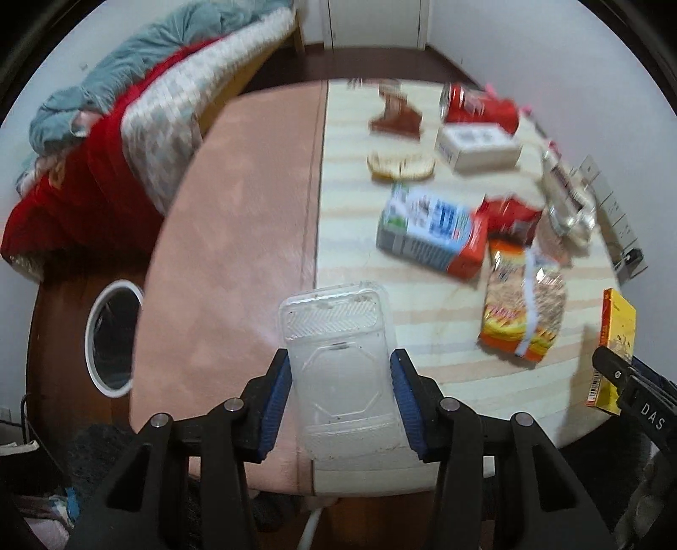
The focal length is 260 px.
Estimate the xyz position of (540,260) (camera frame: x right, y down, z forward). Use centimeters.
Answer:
(19.1, -2.6, 19.3)

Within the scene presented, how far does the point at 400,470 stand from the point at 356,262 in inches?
7.00

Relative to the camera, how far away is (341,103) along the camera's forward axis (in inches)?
13.35

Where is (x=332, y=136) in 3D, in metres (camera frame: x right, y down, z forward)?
(-0.010, -0.197, 0.299)

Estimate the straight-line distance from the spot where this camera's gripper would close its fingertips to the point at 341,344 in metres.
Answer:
0.006

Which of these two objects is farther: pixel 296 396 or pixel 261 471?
pixel 261 471

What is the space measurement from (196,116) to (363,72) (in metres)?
1.473

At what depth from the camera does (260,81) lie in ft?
4.269

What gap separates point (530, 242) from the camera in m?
0.209

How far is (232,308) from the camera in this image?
21.8cm

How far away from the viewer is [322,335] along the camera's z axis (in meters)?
0.133

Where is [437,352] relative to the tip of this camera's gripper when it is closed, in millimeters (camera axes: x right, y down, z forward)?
(76, 16, 60)

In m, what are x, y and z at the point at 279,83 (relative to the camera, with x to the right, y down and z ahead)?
(-0.393, -1.305, 1.254)

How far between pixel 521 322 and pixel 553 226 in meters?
0.160

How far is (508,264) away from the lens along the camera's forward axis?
0.658ft

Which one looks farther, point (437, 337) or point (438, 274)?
point (438, 274)

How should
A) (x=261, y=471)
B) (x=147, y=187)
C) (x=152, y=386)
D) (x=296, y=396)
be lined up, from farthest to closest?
1. (x=147, y=187)
2. (x=152, y=386)
3. (x=261, y=471)
4. (x=296, y=396)

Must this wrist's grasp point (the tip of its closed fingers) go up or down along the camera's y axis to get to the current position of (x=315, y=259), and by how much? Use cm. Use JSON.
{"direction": "up", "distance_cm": 6.0}

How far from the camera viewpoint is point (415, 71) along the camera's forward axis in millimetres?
1303

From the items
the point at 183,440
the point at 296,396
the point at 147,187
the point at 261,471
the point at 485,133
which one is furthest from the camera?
the point at 147,187

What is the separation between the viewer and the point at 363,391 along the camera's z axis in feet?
0.420

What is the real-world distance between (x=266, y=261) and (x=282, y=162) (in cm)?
13.8

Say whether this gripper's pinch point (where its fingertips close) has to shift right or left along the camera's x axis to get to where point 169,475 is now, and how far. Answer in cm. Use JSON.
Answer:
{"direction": "left", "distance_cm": 4.7}

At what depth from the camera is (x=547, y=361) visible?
0.586ft

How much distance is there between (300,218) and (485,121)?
28.6 cm

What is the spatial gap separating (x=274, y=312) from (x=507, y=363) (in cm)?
20.6

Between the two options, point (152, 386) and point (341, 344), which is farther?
point (152, 386)
